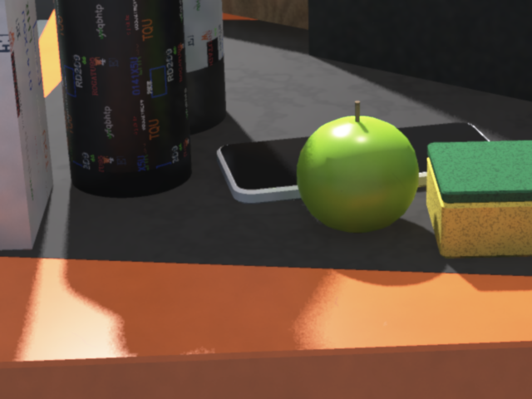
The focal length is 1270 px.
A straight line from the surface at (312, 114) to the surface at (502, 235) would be 9in long.
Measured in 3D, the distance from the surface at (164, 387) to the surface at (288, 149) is 9in.
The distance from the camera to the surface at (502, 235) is 24in.
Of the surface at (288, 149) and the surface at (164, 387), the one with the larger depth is the surface at (288, 149).
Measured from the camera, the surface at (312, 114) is 32in away.
